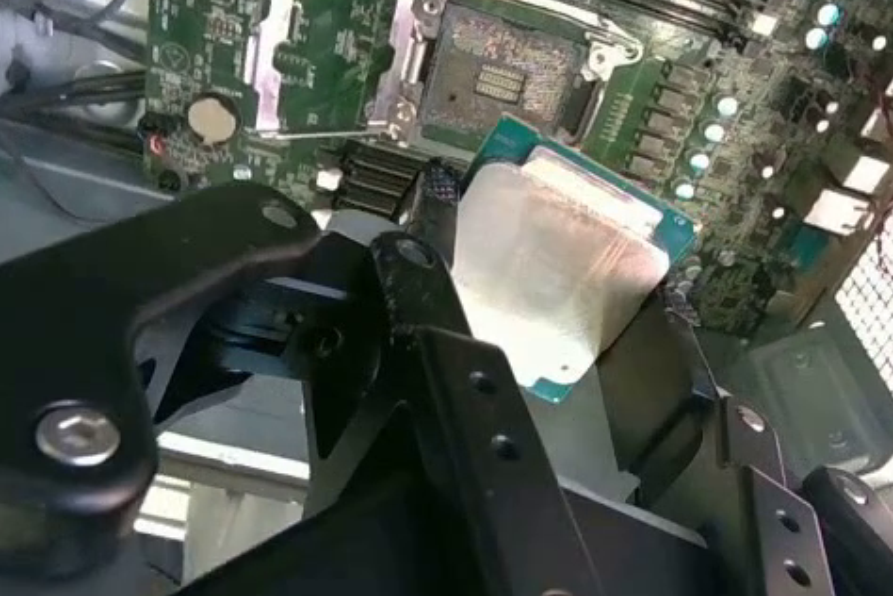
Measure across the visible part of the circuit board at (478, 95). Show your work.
True size ~ 30.3 cm
Edges: (147, 95), (871, 95)
Size in pixels = 871 - 147 = 724 px
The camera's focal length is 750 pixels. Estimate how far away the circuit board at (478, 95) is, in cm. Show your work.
Distance = focal length * true size / size in pixels = 750 * 30.3 / 724 = 31.4 cm
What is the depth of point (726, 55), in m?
0.302
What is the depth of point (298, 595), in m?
0.062
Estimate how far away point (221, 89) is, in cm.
31.5
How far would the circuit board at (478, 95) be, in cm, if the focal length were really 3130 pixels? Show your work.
Distance = focal length * true size / size in pixels = 3130 * 30.3 / 724 = 131.0 cm
